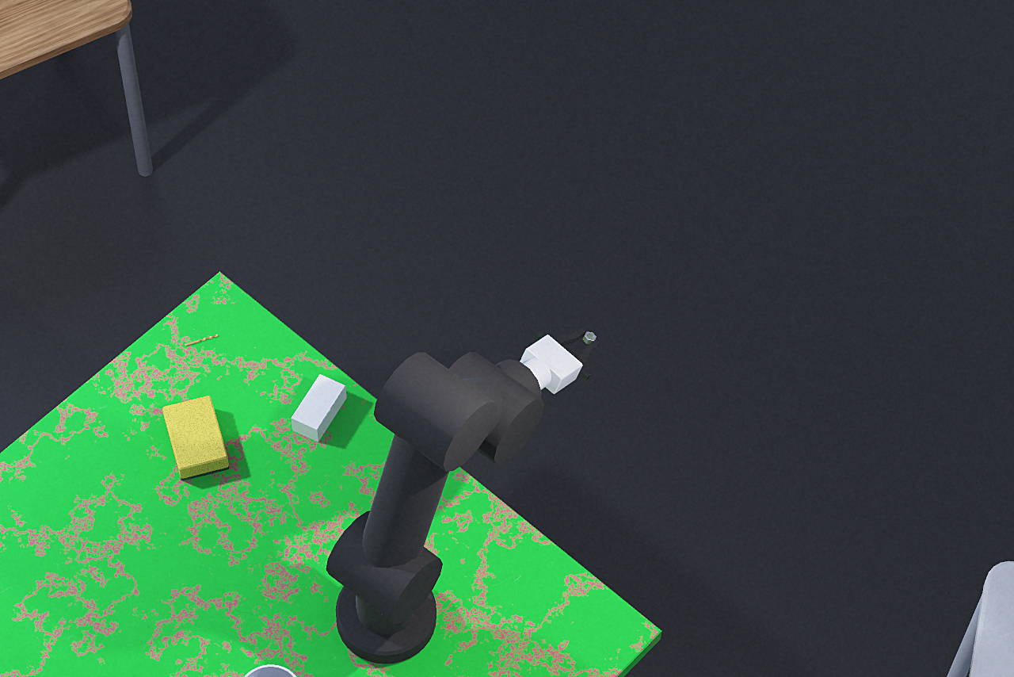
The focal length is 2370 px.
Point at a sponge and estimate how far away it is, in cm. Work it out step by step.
Location: (196, 437)
Opposite edges: (186, 401), (205, 474)
Apparent span = sqrt((205 - 186)^2 + (474 - 401)^2) = 75 px
Physical span: about 11.6 cm
Distance = focal length * physical span / apparent span = 2370 * 11.6 / 75 = 366.6 cm
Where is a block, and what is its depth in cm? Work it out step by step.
Location: (318, 407)
Opposite edges: (302, 434), (335, 381)
Apparent span = sqrt((335 - 302)^2 + (434 - 381)^2) = 62 px
Physical span: about 9.3 cm
Distance = focal length * physical span / apparent span = 2370 * 9.3 / 62 = 355.5 cm
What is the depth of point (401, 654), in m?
3.266
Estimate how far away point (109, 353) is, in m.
4.281
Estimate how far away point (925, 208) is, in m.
4.507
